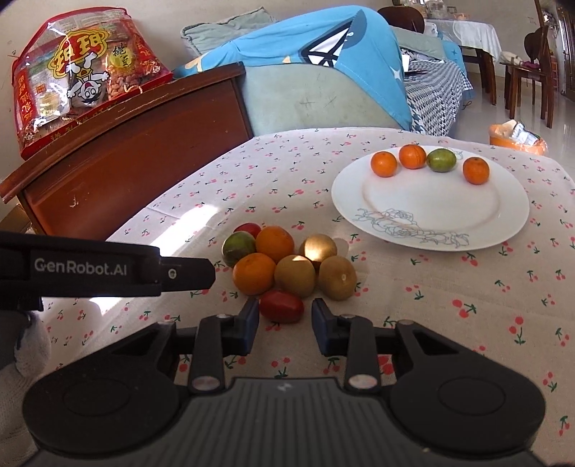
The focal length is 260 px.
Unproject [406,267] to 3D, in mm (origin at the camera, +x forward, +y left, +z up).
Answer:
(176, -87, -18)

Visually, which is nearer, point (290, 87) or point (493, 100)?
point (290, 87)

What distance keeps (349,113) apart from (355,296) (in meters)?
0.350

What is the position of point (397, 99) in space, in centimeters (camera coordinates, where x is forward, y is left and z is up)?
(35.0, -17.8, 22.3)

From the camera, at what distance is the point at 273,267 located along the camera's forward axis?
7.57 inches

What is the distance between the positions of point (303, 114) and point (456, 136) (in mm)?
1174

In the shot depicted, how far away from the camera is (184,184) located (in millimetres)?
408

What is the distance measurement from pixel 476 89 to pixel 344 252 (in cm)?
310.3

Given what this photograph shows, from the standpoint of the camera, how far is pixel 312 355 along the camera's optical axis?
0.146 metres

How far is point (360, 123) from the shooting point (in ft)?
1.334

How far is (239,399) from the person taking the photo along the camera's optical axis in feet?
0.165

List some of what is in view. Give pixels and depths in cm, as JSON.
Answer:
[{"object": "smooth red tomato-like fruit", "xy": [281, 306], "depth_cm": 16.6}, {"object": "wide white plate", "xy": [431, 201], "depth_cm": 22.4}, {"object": "reddish blush", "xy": [248, 228], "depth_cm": 24.1}, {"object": "table", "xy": [449, 305], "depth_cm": 14.2}]

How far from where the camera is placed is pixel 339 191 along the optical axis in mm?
259

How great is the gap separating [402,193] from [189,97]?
1.274ft

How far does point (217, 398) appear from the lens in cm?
5.0

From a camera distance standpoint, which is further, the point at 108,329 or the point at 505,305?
the point at 108,329

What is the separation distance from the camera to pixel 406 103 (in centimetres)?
35.7

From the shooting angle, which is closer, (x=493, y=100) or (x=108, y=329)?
(x=108, y=329)
